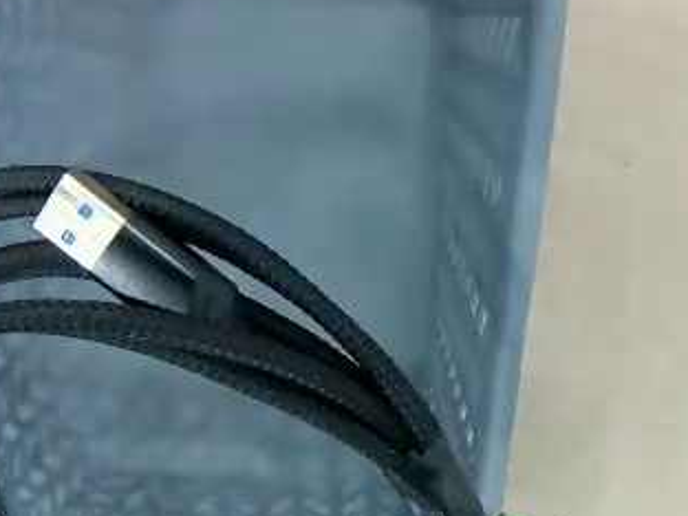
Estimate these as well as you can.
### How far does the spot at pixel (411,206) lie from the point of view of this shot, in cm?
31 centimetres

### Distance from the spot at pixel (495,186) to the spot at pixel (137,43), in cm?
16 centimetres

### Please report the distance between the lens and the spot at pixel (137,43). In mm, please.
287 millimetres

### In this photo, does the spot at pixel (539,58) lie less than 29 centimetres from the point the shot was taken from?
yes

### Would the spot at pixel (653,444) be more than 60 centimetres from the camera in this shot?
no

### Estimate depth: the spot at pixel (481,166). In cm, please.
22 centimetres

